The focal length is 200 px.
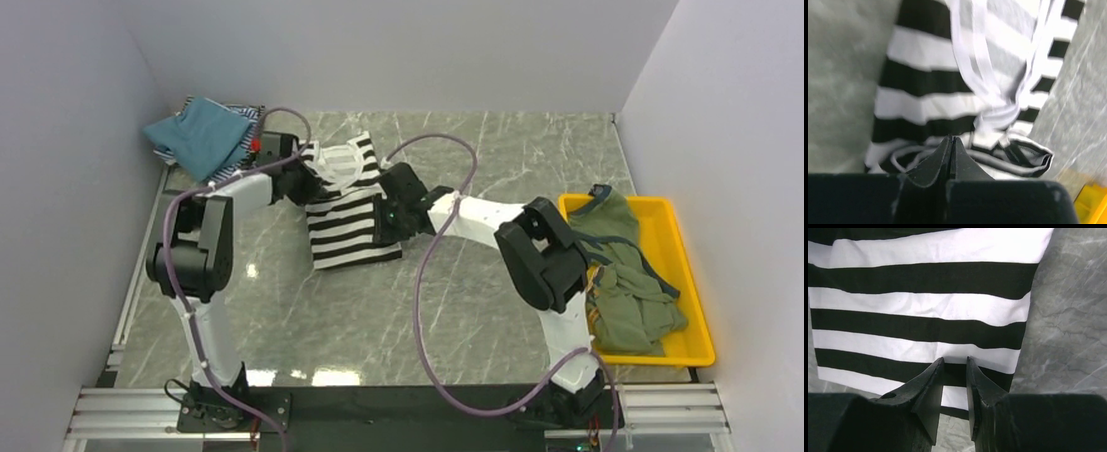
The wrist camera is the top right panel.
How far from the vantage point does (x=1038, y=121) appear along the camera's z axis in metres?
0.27

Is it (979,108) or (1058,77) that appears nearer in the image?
(979,108)

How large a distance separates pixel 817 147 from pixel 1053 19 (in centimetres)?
22.4

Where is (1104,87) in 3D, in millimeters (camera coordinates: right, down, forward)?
(264, -44, 353)

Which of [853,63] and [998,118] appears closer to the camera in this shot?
[853,63]

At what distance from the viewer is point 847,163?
0.14 m

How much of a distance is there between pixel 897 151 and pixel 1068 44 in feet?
0.66

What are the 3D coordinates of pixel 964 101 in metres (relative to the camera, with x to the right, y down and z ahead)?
(0.006, -0.009, 0.168)

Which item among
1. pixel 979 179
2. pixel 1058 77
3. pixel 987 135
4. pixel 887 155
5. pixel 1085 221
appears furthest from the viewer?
pixel 1085 221

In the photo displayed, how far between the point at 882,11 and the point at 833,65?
0.04 m

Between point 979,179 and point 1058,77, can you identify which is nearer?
point 979,179

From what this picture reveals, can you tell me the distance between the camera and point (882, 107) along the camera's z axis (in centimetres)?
13.3

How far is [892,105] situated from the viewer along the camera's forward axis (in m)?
0.13

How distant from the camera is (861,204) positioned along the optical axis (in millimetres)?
31

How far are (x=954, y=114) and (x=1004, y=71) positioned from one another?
7.0 centimetres

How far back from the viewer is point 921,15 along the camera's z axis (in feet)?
0.41

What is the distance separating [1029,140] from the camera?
0.23 metres

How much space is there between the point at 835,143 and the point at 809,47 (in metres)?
0.06

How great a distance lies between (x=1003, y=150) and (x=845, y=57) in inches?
6.19

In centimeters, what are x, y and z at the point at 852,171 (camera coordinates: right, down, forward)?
(-7.5, 4.3, 14.4)

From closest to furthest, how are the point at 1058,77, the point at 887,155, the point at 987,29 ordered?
the point at 887,155 < the point at 987,29 < the point at 1058,77

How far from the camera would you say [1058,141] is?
1.064 feet

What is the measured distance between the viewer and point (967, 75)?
0.537 ft
